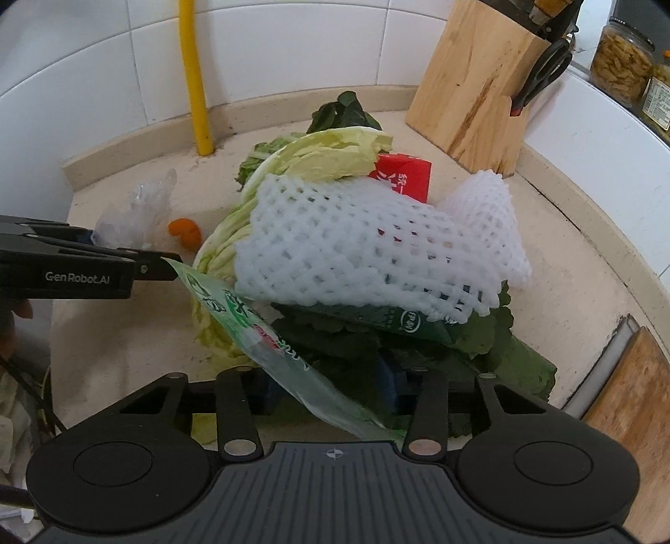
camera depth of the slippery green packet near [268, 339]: 0.12 m
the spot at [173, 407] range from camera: 0.07 m
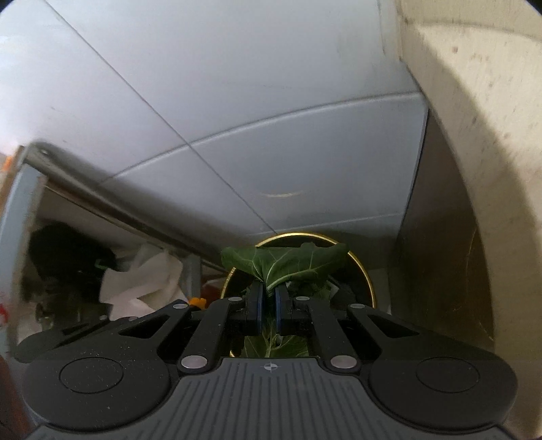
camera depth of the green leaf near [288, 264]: 0.14 m
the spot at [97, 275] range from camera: 0.44 m
